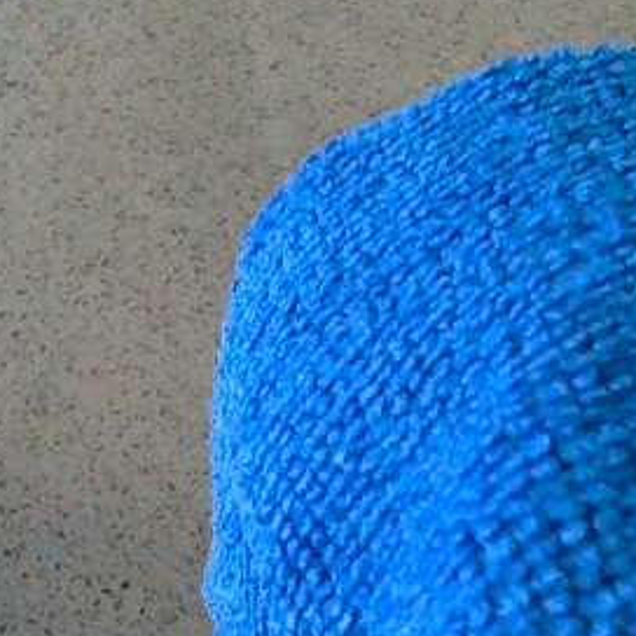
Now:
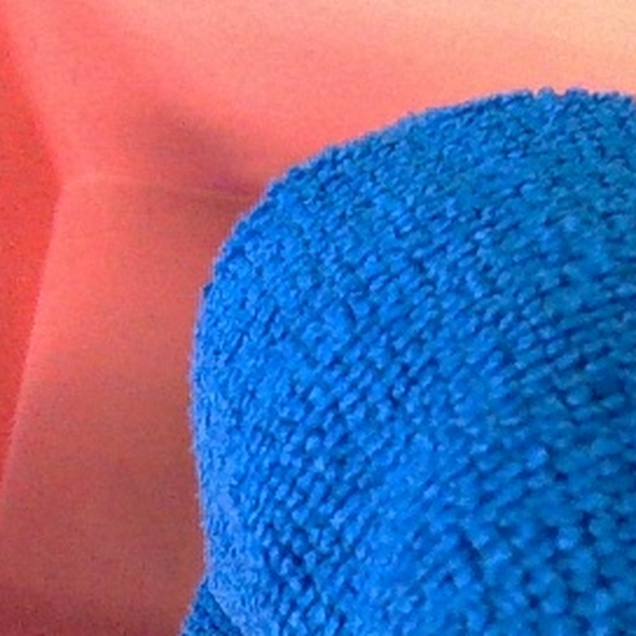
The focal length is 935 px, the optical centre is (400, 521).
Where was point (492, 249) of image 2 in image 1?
moved
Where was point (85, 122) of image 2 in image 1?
out of view
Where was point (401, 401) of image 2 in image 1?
moved
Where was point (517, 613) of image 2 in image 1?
moved
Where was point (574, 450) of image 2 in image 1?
moved
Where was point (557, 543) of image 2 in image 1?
moved
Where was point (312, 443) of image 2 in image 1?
moved
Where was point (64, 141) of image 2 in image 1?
out of view
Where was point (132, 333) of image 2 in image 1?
out of view
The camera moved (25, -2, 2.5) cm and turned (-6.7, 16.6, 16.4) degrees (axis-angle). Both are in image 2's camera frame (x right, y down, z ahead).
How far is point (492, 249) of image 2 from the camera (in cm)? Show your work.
In image 1: it moved, so can't triangulate
Depth by eye ≈ 7.5 cm
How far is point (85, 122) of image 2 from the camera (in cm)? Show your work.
In image 1: out of view, so can't triangulate
Depth by eye ≈ 28.4 cm
